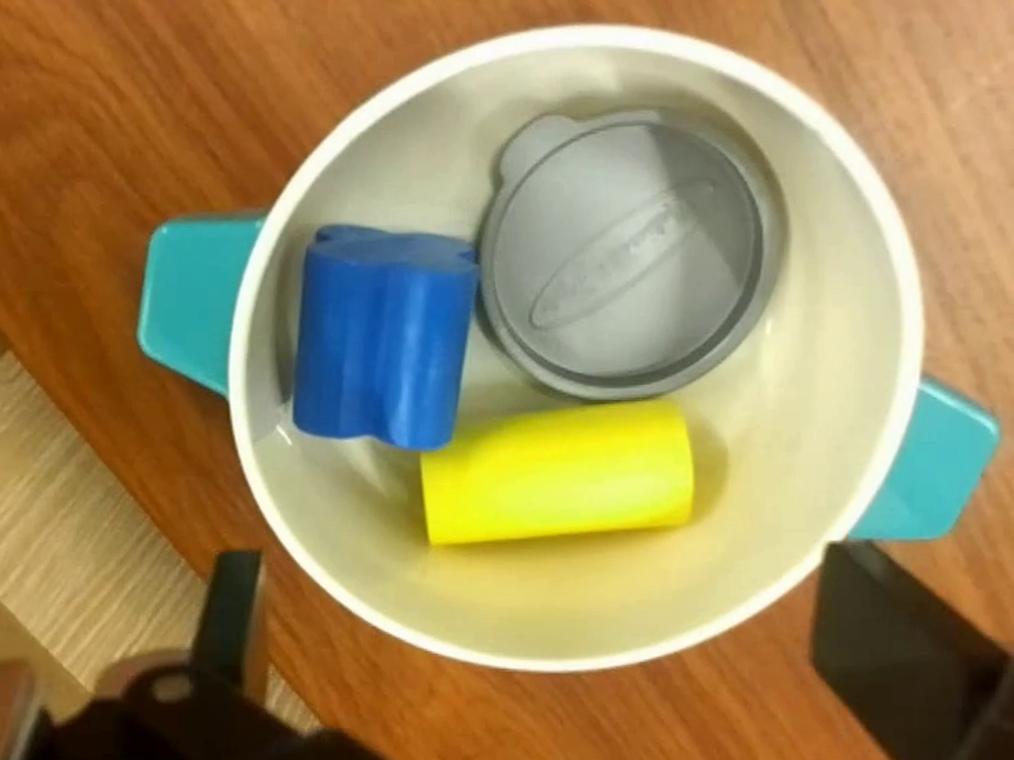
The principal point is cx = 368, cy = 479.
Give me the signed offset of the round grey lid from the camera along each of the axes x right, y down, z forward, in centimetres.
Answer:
(6.2, -5.3, 23.3)
